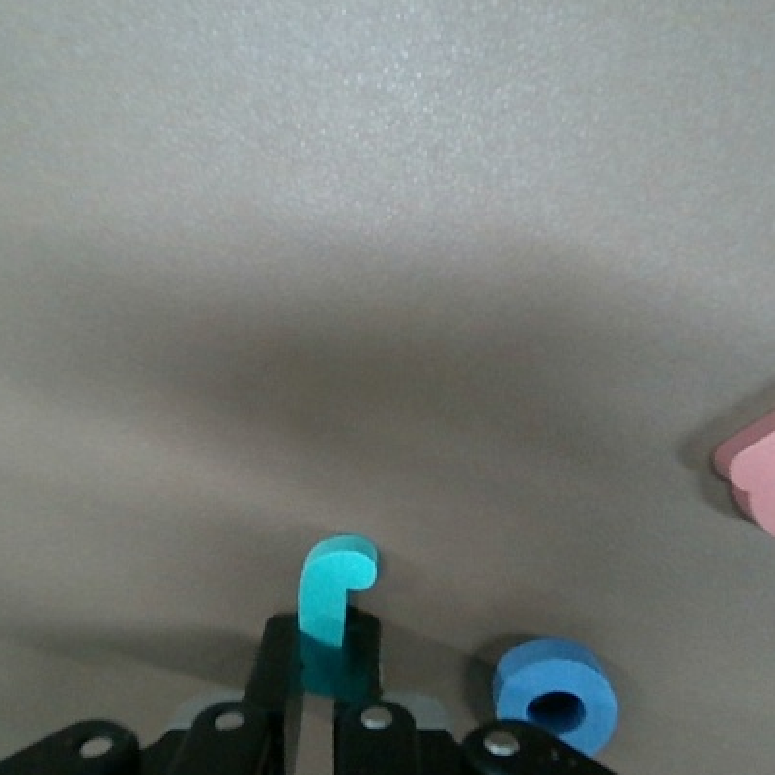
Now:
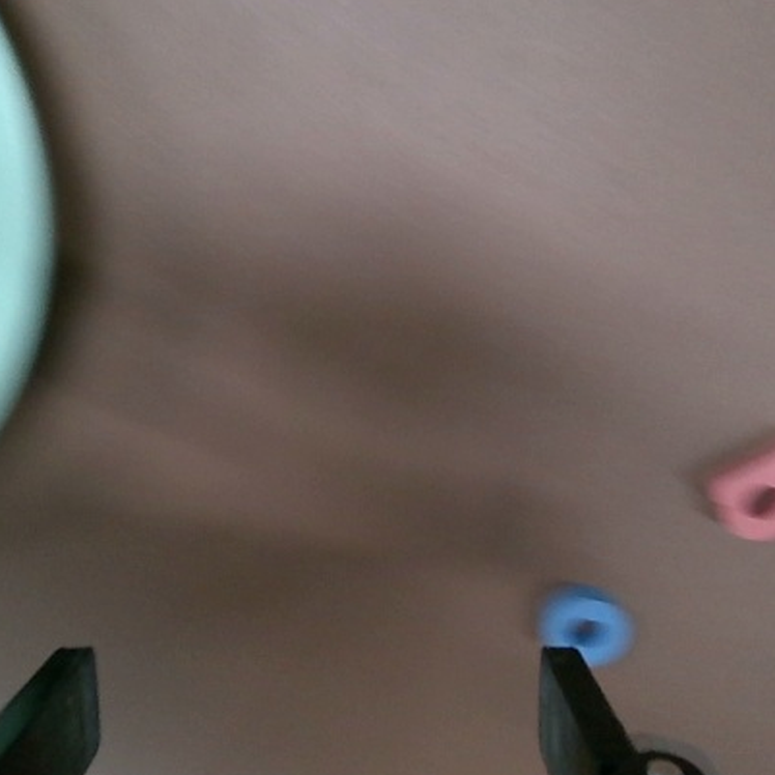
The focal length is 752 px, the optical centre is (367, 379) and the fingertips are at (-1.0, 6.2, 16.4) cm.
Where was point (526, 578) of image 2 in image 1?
[466, 633]
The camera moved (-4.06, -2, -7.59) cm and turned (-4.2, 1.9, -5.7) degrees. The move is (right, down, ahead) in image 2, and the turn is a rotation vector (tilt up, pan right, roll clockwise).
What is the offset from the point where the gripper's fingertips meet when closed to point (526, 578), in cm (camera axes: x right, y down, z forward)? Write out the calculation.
Same point in image 1: (466, 633)
Lens distortion: small
Without the rotation = (466, 633) rotated by (4.2, -1.9, 5.7) degrees = (417, 579)
Disparity in x = 417 - 526 = -109 px
Pixels from centre = 417 - 367 = 50 px
Depth = (focal length · move right - pixels from centre · move ahead) / disparity = (752 · (-4.06) - 50 · (-7.59)) / (-109) = (-3053.12 - (-379.5)) / (-109) = -2673.62 / (-109) = 24.5 cm
Right of the camera = (x - centre x) · depth / focal length = (526 - 367) · 24.5 / 752 = 5.2 cm
Down from the camera = (y - centre y) · depth / focal length = (578 - 379) · 24.5 / 752 = 6.5 cm
From the fingertips = (right, down, depth) - fingertips = (5.2, 6.5, 24.5) - (-1.0, 6.2, 16.4) = (6.2, 0.3, 8.1) cm
Would closing now pinch that exact spot? no
